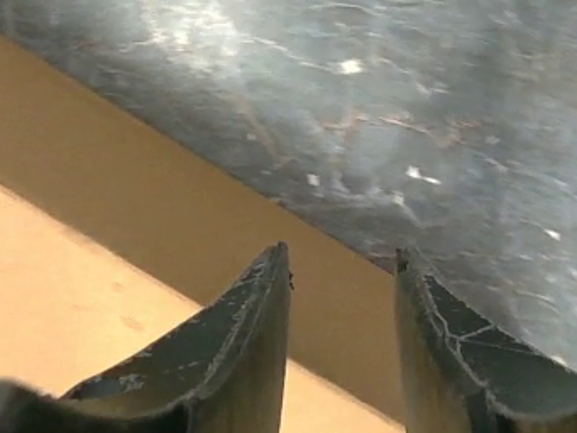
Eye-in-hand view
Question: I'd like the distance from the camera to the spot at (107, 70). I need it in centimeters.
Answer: 20.7 cm

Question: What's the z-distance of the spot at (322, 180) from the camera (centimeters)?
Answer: 20.7 cm

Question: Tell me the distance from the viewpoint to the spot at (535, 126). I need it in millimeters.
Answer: 184 mm

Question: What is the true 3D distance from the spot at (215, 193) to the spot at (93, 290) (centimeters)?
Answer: 5.1 cm

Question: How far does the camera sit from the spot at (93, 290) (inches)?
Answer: 6.5 in

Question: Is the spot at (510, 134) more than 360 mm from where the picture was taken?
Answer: No

